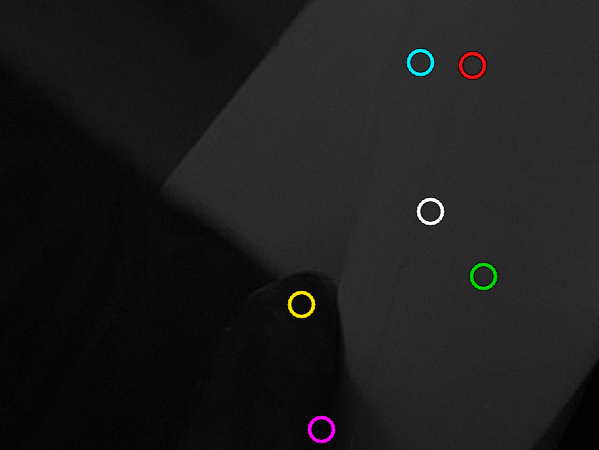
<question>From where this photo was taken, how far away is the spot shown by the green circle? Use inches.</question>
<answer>approximately 2.6 inches</answer>
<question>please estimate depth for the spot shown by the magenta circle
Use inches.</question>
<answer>approximately 3.1 inches</answer>
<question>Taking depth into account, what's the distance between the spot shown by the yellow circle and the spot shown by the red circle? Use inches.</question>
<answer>approximately 1.3 inches</answer>
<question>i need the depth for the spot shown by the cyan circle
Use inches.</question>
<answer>approximately 2.8 inches</answer>
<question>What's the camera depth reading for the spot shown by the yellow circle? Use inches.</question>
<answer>approximately 3.2 inches</answer>
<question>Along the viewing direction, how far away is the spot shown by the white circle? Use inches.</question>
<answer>approximately 2.7 inches</answer>
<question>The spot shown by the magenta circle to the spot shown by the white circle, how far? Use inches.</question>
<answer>approximately 1.1 inches</answer>
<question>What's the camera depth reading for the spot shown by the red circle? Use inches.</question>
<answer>approximately 2.6 inches</answer>
